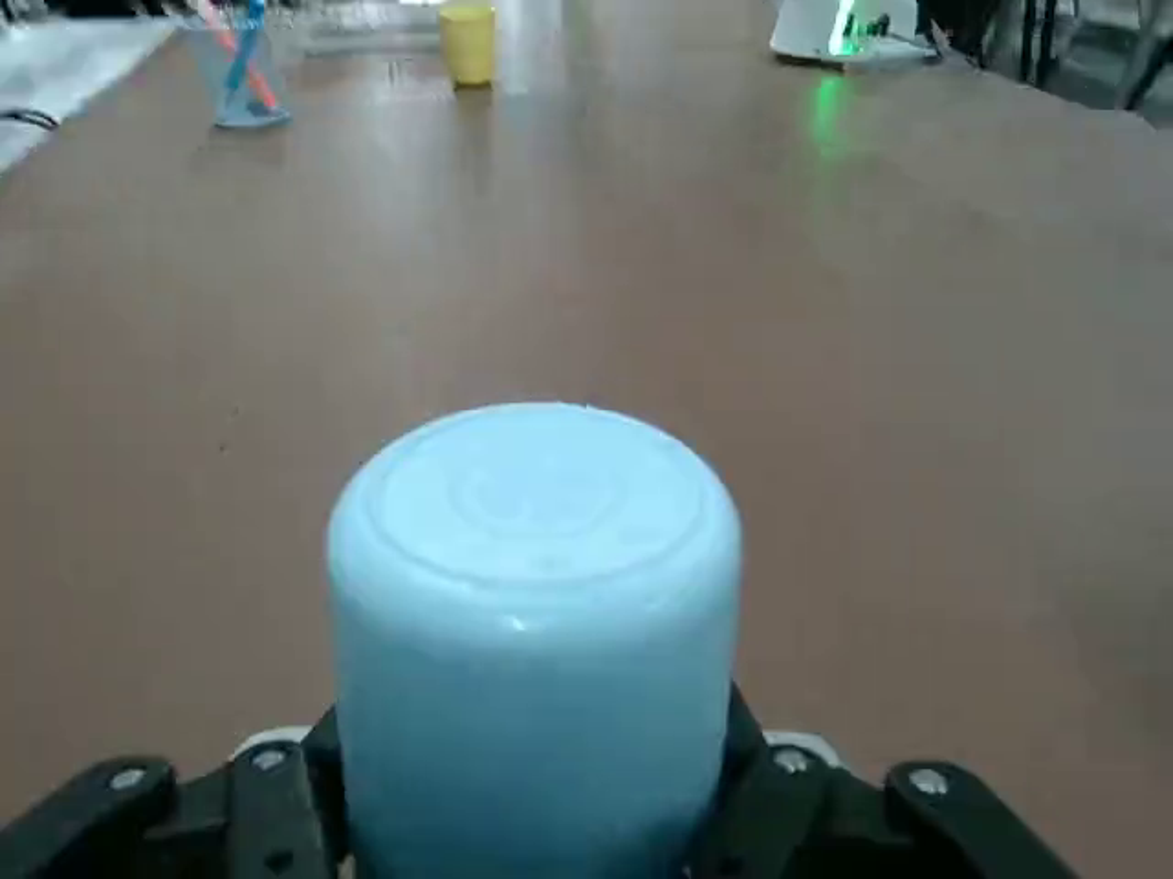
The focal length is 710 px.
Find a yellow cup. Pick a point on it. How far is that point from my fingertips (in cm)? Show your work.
Where the fingertips would meet: at (552, 680), depth: about 15.6 cm
Yellow cup: at (470, 54), depth: about 89.5 cm
Ahead = object depth - fingertip depth = 89.5 - 15.6 = 73.9 cm
Right of the fingertips: about -14.3 cm
Down from the fingertips: about -55.3 cm
Total distance = sqrt(ahead^2 + right^2 + down^2) = sqrt(73.9^2 + (-14.3)^2 + (-55.3)^2) = 93.4 cm
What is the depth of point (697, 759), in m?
0.098
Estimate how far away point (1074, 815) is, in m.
0.226
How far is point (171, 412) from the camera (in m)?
0.389
